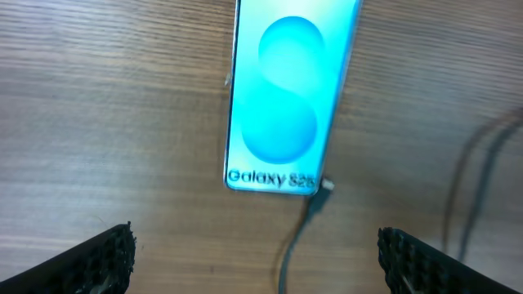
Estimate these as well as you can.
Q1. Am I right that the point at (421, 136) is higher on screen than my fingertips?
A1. Yes.

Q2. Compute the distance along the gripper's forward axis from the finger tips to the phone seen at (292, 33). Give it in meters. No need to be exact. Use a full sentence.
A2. Counting only the direction the gripper points, the phone seen at (292, 33) is ahead of the jaw tips by 0.10 meters.

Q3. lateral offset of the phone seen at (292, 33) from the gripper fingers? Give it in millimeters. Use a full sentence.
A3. To line the gripper up with the phone seen at (292, 33), it needs to move 19 millimeters right.

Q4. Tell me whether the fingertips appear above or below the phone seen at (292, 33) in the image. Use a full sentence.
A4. The fingertips appear below the phone seen at (292, 33) in the image.

